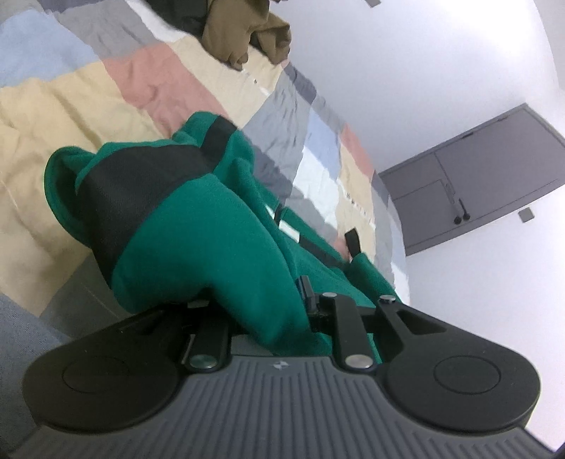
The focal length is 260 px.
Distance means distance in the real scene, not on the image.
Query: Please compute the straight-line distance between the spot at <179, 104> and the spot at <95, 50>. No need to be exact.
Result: They're about 18 centimeters apart.
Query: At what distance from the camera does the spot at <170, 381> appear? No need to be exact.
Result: The spot at <170, 381> sits about 5 centimeters away.
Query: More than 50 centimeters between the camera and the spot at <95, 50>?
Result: Nope.
